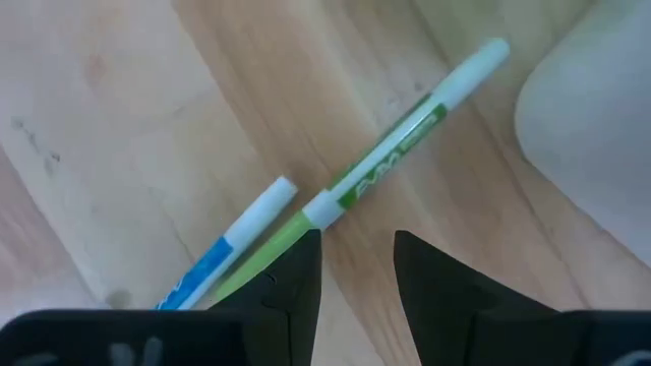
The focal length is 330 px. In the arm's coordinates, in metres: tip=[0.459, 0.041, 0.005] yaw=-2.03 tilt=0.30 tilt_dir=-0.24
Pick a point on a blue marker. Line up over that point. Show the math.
Blue marker: at (239, 229)
Going straight down, the gripper lands at: (357, 233)
Error right in the picture ≈ -0.042 m
Error up in the picture ≈ 0.002 m
Picture right, in the arm's axes = (cos(yaw), sin(yaw)) = (cos(-2.03), sin(-2.03)) = (-0.443, -0.896)
Picture up, in the arm's axes = (-sin(yaw), cos(yaw)) = (0.896, -0.443)
Move = error right * picture right + error up * picture up = -0.042 * (-0.443, -0.896) + 0.002 * (0.896, -0.443) = (0.020, 0.037) m
Goal = tip + move = (0.459, 0.041) + (0.020, 0.037) = (0.479, 0.078) m
Length of the move = sqrt(0.020^2 + 0.037^2) = 0.042 m
Already lined up (within 0.02 m)? 0.042 >= 0.02, so no
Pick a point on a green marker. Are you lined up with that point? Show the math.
Green marker: at (397, 143)
Going straight down, the gripper lands at: (357, 233)
Error right in the picture ≈ 0.014 m
Error up in the picture ≈ 0.033 m
Picture right, in the arm's axes = (cos(yaw), sin(yaw)) = (cos(-2.03), sin(-2.03)) = (-0.443, -0.896)
Picture up, in the arm's axes = (-sin(yaw), cos(yaw)) = (0.896, -0.443)
Move = error right * picture right + error up * picture up = 0.014 * (-0.443, -0.896) + 0.033 * (0.896, -0.443) = (0.023, -0.027) m
Goal = tip + move = (0.459, 0.041) + (0.023, -0.027) = (0.482, 0.014) m
Length of the move = sqrt(0.023^2 + (-0.027)^2) = 0.035 m
Lined up (within 0.02 m)? 0.035 >= 0.02, so no
